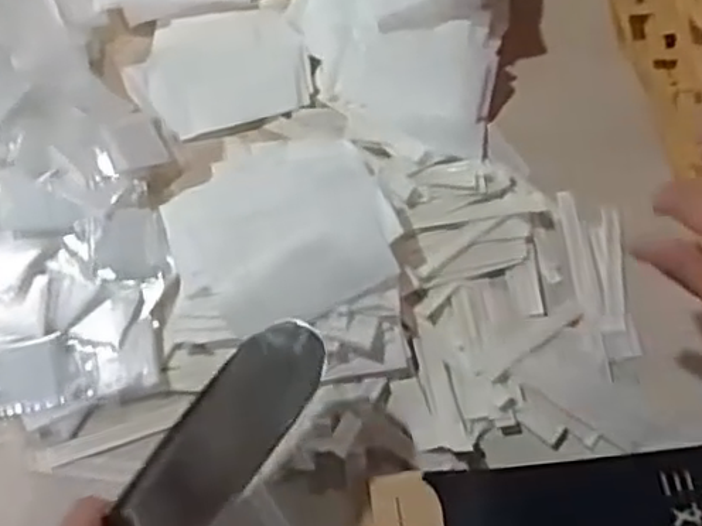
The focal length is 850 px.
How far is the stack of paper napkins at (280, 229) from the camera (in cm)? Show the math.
Opposite edges: (165, 229), (399, 229)
Actual size ≈ 15.0 cm
Size in pixels = 399 - 165 = 234 px
Depth = focal length × actual size / size in pixels = 850 × 15.0 / 234 = 54.5 cm
